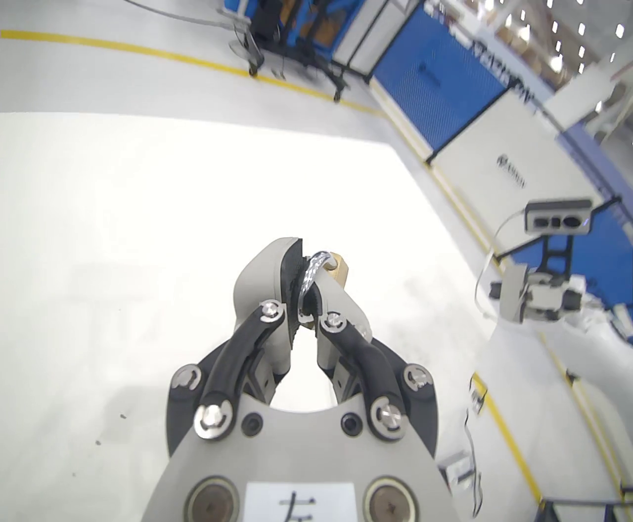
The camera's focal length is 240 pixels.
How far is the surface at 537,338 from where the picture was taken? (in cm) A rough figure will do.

245 cm

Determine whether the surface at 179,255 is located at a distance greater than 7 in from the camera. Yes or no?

yes

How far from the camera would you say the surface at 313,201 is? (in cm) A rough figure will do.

42 cm

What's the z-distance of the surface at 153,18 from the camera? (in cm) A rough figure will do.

154 cm

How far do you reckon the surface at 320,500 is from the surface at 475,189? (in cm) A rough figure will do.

338 cm

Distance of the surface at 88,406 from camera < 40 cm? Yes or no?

yes

